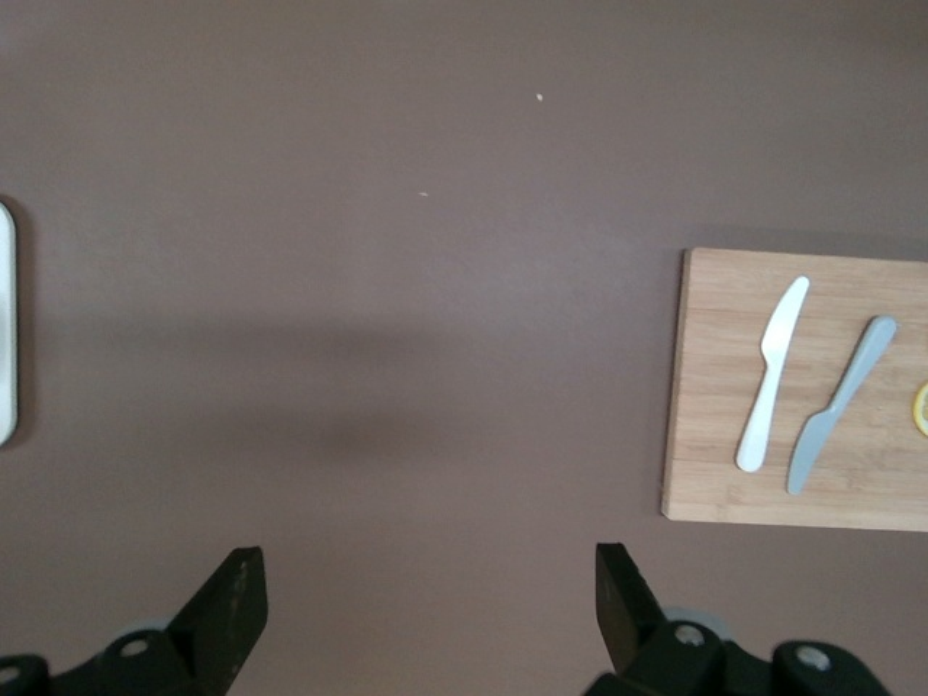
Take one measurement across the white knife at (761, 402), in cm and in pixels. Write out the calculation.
True size ≈ 16.9 cm
Endpoints: (744, 470), (794, 279)
Apparent size = √((794 − 744)² + (470 − 279)²) = 197 px
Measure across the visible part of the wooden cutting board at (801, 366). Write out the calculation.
True size ≈ 23.5 cm
Endpoints: (794, 523), (807, 255)
Apparent size = √((807 − 794)² + (523 − 255)²) = 268 px
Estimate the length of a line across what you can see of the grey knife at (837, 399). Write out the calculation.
True size ≈ 16.5 cm
Endpoints: (787, 483), (887, 316)
Apparent size = √((887 − 787)² + (483 − 316)²) = 195 px
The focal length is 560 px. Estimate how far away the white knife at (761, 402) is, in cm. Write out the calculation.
Depth = focal length × true size ÷ apparent size = 560 × 16.9 ÷ 197 = 48.0 cm
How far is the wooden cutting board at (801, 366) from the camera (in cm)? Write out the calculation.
Depth = focal length × true size ÷ apparent size = 560 × 23.5 ÷ 268 = 49.1 cm
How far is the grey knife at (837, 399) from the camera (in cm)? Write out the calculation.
Depth = focal length × true size ÷ apparent size = 560 × 16.5 ÷ 195 = 47.4 cm
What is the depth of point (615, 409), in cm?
49.4
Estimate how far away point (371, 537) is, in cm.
49.8
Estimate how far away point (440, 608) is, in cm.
50.5
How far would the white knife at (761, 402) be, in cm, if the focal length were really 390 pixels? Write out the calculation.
Depth = focal length × true size ÷ apparent size = 390 × 16.9 ÷ 197 = 33.5 cm
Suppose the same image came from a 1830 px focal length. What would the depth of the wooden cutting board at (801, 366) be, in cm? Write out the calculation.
Depth = focal length × true size ÷ apparent size = 1830 × 23.5 ÷ 268 = 160.5 cm
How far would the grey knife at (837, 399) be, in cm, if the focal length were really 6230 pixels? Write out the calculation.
Depth = focal length × true size ÷ apparent size = 6230 × 16.5 ÷ 195 = 527.2 cm
